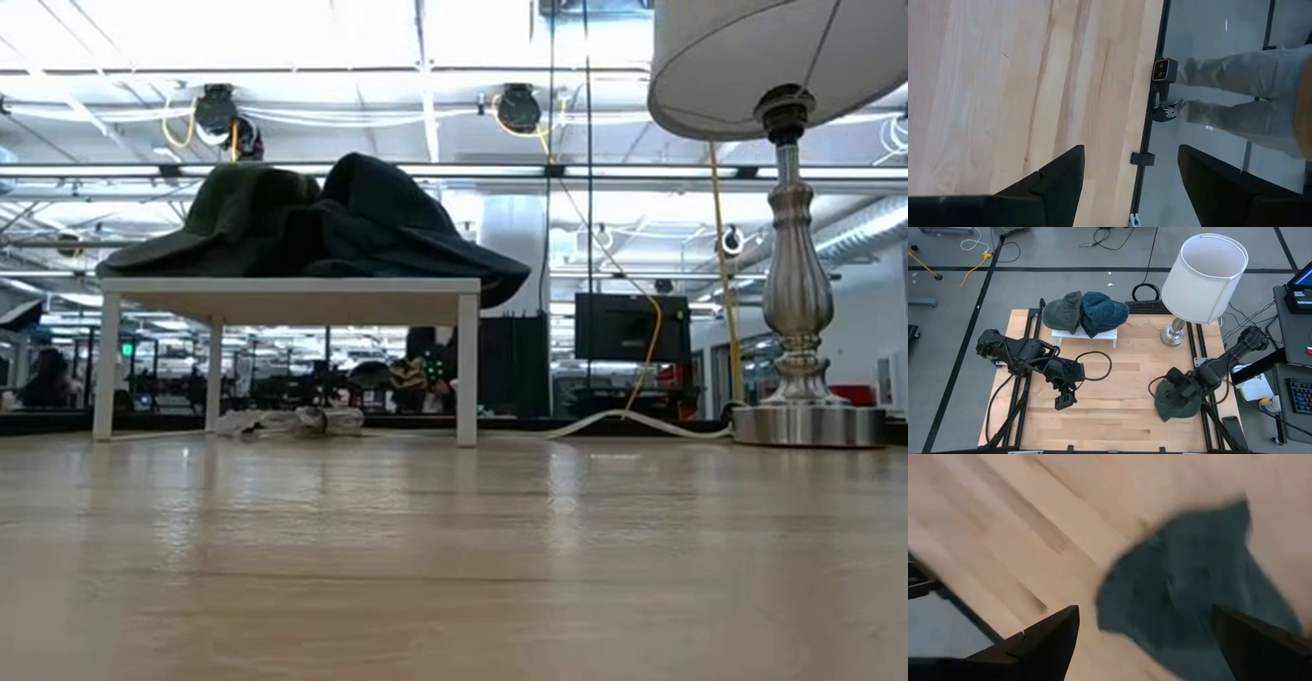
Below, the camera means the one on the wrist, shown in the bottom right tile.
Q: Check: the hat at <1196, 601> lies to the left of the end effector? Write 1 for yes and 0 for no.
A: 0
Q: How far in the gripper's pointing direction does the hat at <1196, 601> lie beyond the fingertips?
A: 4.3 inches.
